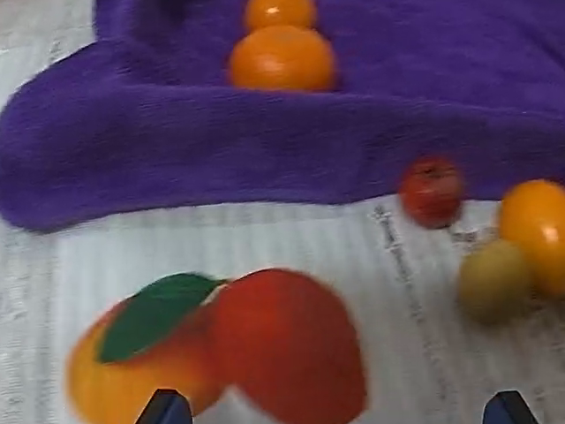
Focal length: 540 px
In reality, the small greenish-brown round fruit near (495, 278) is 2.5 centimetres wide.
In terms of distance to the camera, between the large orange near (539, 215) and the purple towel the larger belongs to the purple towel.
